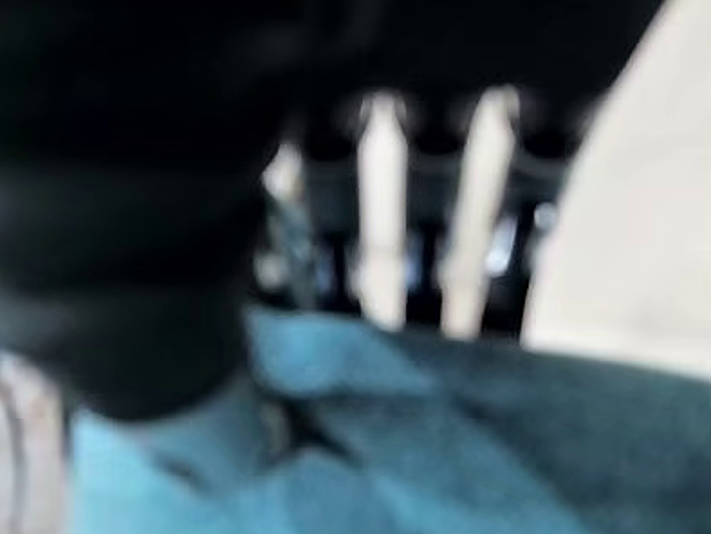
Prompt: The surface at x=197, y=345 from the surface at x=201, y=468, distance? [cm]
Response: ~2.7 cm

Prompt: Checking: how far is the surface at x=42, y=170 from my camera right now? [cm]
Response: ~4.9 cm

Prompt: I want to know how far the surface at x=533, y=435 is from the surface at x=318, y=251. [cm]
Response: ~5.4 cm

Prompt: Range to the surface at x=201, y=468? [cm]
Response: ~8.4 cm

